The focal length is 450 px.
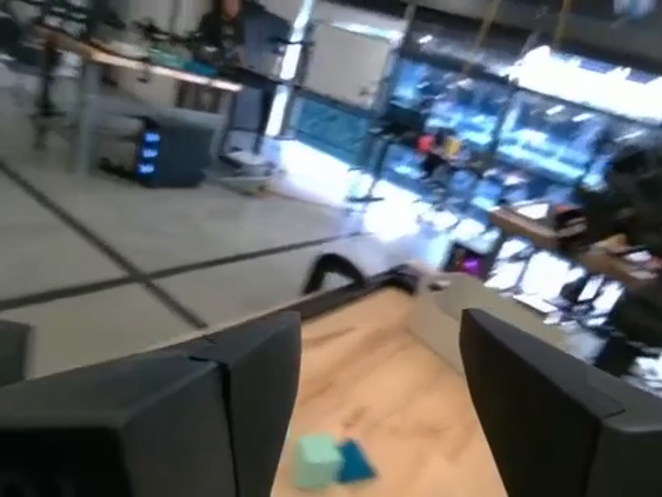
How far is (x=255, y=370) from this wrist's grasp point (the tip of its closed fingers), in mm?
42

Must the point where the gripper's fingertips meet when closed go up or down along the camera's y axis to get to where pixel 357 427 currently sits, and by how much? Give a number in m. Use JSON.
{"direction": "down", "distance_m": 0.158}

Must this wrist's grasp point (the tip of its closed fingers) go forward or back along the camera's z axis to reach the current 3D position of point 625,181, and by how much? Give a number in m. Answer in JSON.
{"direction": "forward", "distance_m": 0.325}

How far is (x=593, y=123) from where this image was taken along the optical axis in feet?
12.499

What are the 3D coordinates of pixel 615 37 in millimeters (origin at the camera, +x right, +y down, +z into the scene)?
(2406, -1777, 3714)

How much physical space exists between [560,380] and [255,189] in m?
4.160

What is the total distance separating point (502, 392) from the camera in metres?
0.081

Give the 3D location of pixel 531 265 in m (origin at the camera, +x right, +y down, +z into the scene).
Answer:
(1.474, 0.127, 3.249)

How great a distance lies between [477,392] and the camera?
0.092 metres

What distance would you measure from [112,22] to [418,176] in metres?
2.901

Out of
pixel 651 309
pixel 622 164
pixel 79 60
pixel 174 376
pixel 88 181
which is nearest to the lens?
pixel 174 376

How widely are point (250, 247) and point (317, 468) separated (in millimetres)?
2648

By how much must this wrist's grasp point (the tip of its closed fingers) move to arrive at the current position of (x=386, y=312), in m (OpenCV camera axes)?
(0.076, 0.080, 0.589)

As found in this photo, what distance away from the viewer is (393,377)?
54.1 centimetres

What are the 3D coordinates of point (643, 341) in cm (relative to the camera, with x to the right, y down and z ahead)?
(42.8, 12.8, 59.8)

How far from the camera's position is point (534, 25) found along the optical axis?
12.904ft

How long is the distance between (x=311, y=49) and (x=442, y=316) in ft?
14.992

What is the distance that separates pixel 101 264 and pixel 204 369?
7.853 feet

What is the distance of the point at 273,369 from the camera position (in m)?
0.081

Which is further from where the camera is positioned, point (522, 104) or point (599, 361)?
point (522, 104)

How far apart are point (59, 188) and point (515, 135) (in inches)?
145.14

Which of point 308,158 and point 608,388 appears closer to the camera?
point 608,388

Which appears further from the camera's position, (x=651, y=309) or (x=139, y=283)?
(x=139, y=283)

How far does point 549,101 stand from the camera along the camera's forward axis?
154.61 inches

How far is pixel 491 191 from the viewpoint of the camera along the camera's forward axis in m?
4.235

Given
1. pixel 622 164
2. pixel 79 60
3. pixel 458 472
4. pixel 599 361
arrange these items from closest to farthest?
1. pixel 458 472
2. pixel 622 164
3. pixel 599 361
4. pixel 79 60

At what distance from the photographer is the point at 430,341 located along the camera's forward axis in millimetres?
630
